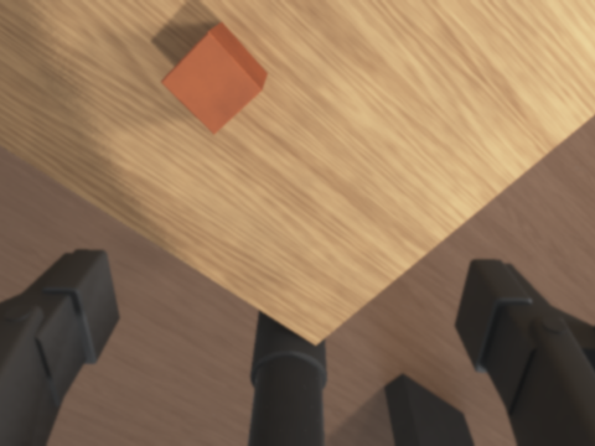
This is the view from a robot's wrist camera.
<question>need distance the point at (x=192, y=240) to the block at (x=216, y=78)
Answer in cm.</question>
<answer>18.7</answer>
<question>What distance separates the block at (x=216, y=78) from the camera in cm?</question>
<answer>31.1</answer>
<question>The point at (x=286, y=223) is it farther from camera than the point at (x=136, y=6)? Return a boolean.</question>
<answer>True</answer>
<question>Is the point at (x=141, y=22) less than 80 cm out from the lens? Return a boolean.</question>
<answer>True</answer>
